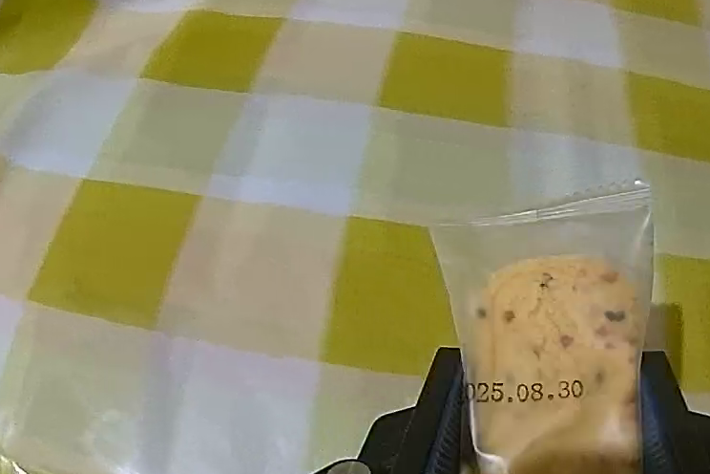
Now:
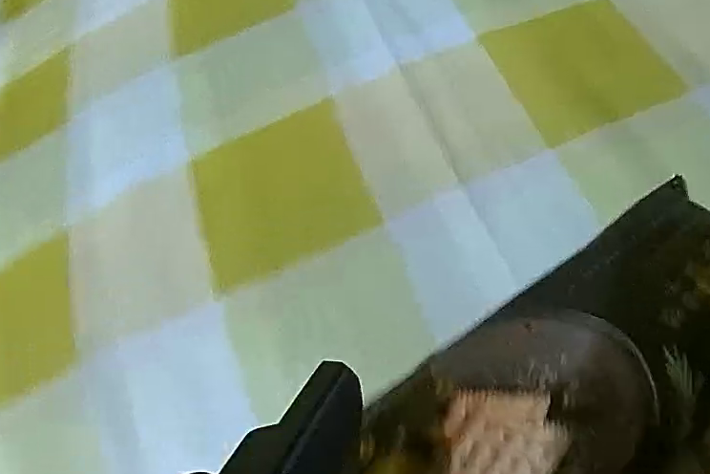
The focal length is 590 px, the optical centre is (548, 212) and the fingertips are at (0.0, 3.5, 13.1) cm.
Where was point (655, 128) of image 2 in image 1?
out of view
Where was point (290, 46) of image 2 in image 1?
[487, 165]
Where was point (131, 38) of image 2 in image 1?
[343, 53]
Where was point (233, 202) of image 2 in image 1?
[374, 283]
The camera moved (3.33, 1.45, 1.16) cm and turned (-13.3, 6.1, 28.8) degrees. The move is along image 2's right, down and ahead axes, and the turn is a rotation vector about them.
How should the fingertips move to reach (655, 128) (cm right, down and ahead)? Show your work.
Same point in image 1: out of view, so can't triangulate
Estimated depth: about 19.0 cm
Right of the camera = (x - centre x) * depth / focal length = (655 - 548) * 19.0 / 590 = 3.4 cm
Down from the camera = (y - centre y) * depth / focal length = (128 - 212) * 19.0 / 590 = -2.7 cm
From the fingertips = (right, down, depth) - fingertips = (3.4, -2.7, 19.0) - (0.0, 3.5, 13.1) = (3.4, -6.2, 5.9) cm
Is that point where the fingertips would close? no
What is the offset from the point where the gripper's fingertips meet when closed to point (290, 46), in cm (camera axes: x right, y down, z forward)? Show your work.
Same point in image 1: (487, 165)
Lens distortion: too large to triangulate
Estimated depth: about 20.1 cm
Right of the camera: about -9.7 cm
Down from the camera: about -6.3 cm
From the fingertips = (right, down, depth) - fingertips = (-9.7, -6.3, 20.1) - (0.0, 3.5, 13.1) = (-9.7, -9.8, 7.0) cm
Is that point where the fingertips would close? no
